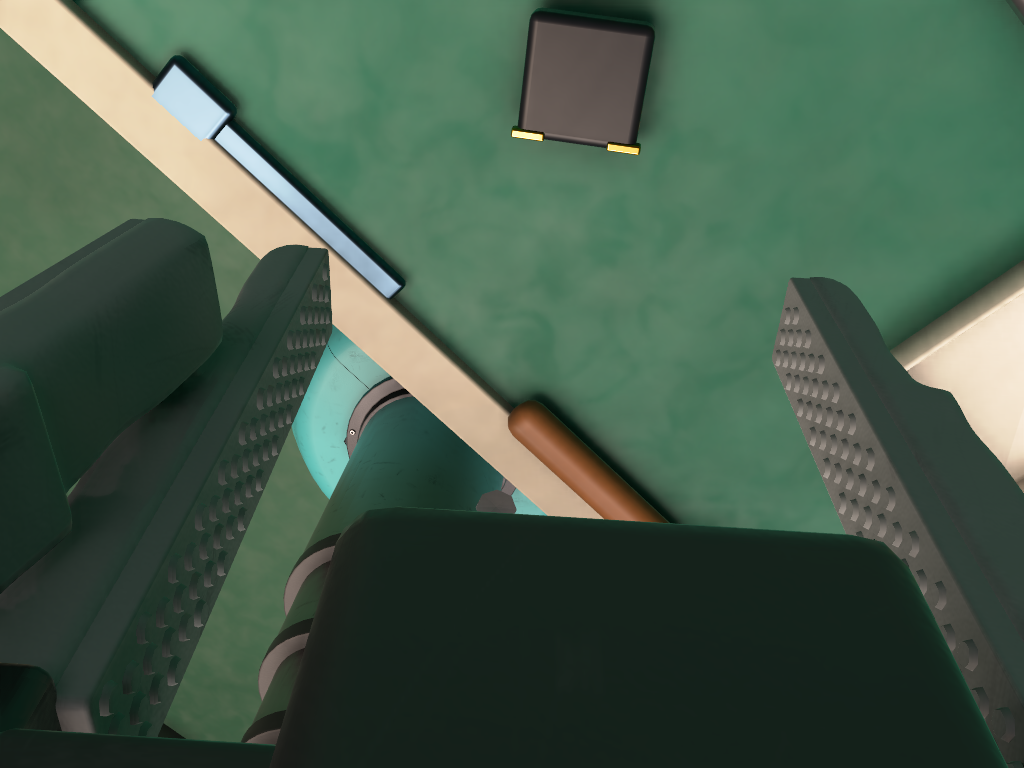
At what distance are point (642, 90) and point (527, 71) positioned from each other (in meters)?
0.047

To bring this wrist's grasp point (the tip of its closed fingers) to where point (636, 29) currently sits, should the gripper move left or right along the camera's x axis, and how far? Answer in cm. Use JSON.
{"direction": "right", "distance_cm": 4.1}

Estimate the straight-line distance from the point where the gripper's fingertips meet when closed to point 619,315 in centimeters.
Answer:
27.4

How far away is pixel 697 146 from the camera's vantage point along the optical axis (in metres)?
0.395

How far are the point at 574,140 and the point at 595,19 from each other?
0.155 ft

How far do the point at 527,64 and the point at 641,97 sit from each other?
0.156 ft

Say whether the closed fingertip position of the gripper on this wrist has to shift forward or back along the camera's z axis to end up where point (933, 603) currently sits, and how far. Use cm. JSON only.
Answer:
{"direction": "back", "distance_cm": 6.8}

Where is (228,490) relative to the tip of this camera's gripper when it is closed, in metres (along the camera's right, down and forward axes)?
(-0.042, 0.027, -0.056)

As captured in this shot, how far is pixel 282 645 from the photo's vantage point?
68.0 cm

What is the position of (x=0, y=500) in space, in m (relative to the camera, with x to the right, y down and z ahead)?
(-0.044, 0.010, 0.081)

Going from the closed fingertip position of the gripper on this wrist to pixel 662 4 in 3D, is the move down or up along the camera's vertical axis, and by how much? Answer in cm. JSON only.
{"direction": "up", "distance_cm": 13.6}

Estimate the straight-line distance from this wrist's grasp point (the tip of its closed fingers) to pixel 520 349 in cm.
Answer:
28.5

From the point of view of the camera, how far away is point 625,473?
0.481 meters

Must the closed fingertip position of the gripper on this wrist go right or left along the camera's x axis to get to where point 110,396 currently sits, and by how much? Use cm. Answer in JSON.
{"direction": "left", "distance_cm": 5.0}

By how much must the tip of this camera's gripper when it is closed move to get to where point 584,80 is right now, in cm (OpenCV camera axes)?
(2.1, -10.7, 20.4)

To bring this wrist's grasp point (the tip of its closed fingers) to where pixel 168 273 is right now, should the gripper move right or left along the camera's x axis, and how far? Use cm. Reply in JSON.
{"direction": "left", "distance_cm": 4.7}

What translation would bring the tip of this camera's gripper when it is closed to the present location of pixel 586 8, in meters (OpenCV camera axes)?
(0.022, -0.137, 0.206)

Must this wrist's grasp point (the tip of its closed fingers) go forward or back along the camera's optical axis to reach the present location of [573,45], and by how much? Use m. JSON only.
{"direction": "forward", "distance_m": 0.198}

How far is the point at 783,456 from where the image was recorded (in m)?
0.464

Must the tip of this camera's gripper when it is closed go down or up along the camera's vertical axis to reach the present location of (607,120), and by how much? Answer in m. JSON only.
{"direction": "up", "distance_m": 0.093}
